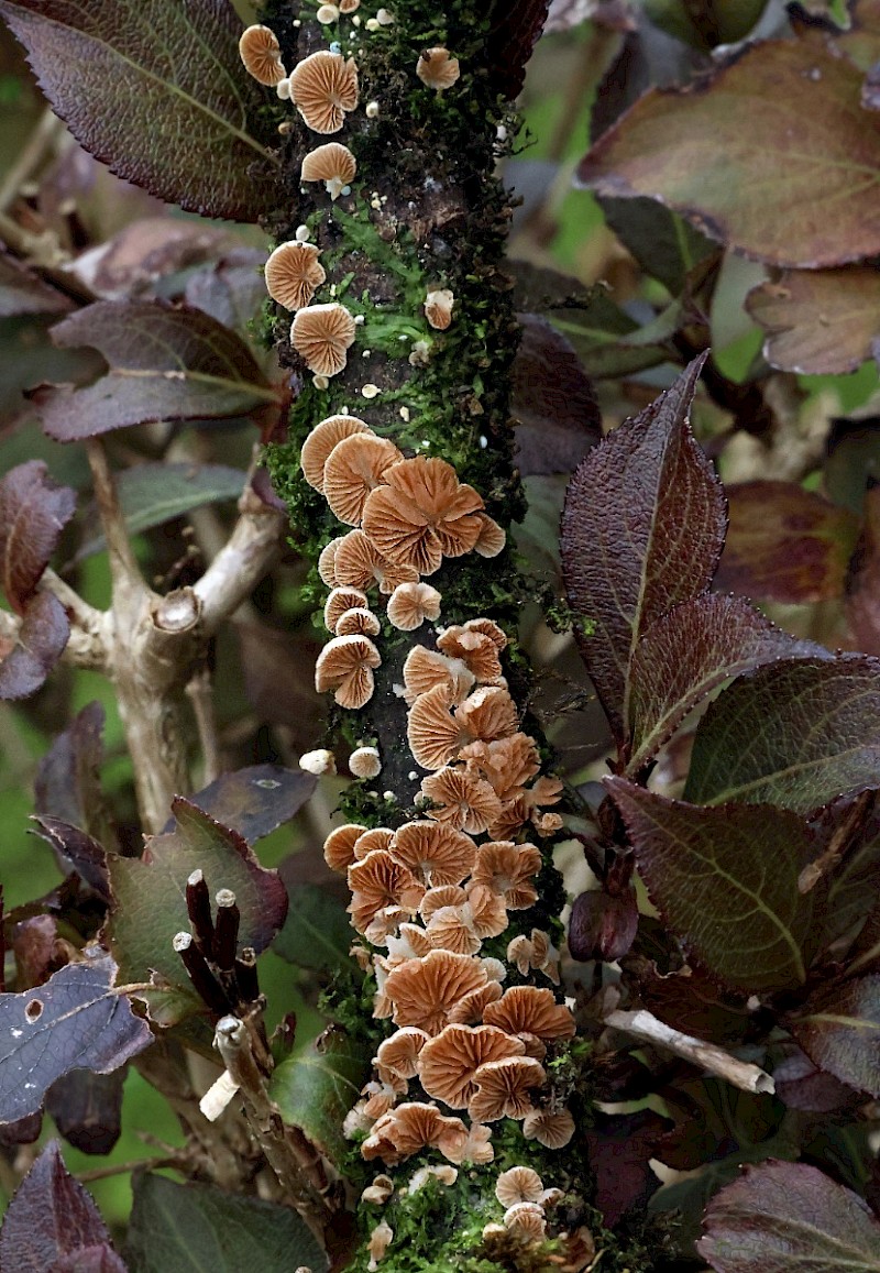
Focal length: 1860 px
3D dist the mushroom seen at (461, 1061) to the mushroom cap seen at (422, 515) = 4 in
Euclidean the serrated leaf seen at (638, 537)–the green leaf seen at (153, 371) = 5 in
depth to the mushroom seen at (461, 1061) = 13 in
